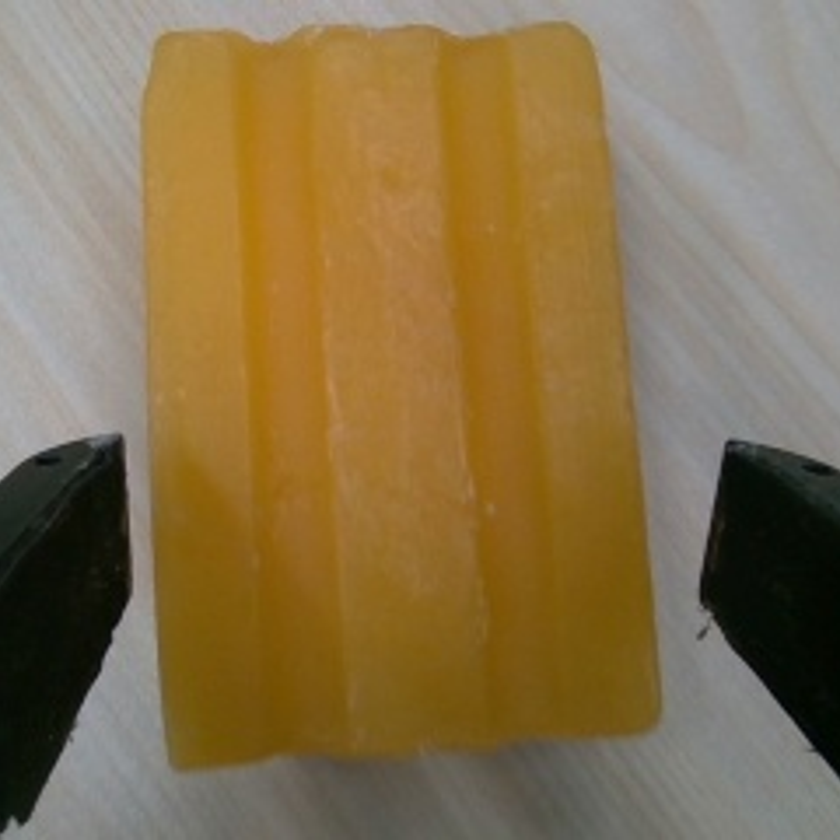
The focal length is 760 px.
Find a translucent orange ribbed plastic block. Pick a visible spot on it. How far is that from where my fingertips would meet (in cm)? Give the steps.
Where the fingertips would meet: pixel (401, 478), depth ≈ 11.2 cm
Translucent orange ribbed plastic block: pixel (400, 537), depth ≈ 10.6 cm
Forward = object depth - fingertip depth = 10.6 - 11.2 = -0.6 cm
Right of the fingertips ≈ -0.1 cm
Down from the fingertips ≈ 0.8 cm
Straight-line distance = sqrt(forward^2 + right^2 + down^2) = sqrt((-0.6)^2 + (-0.1)^2 + 0.8^2) = 1.0 cm
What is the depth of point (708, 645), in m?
0.138
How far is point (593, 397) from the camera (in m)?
0.109
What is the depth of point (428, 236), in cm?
11.1
